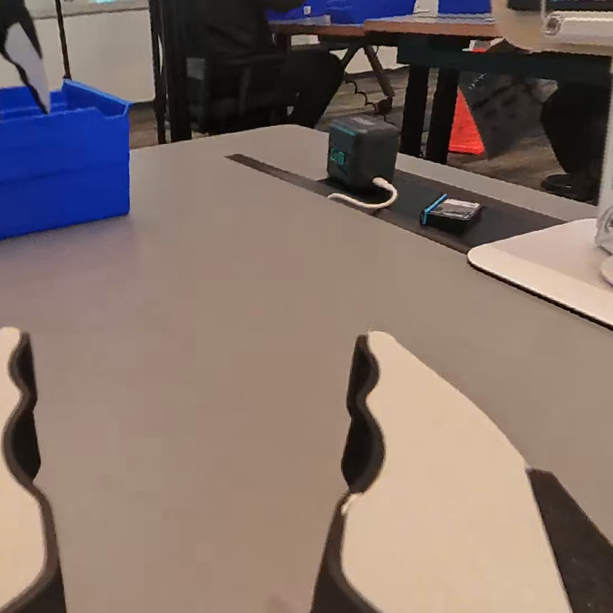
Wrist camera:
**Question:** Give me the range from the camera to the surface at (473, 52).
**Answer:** approximately 2.133 meters

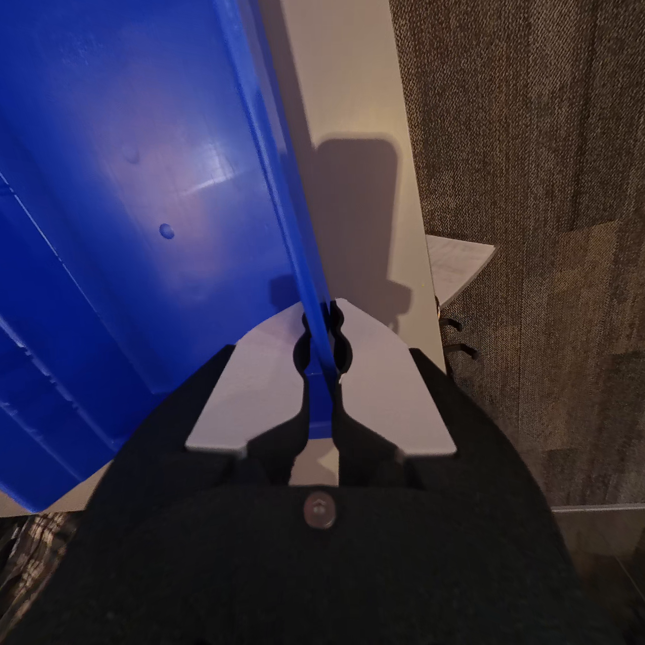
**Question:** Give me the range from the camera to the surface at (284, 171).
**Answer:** approximately 0.075 meters

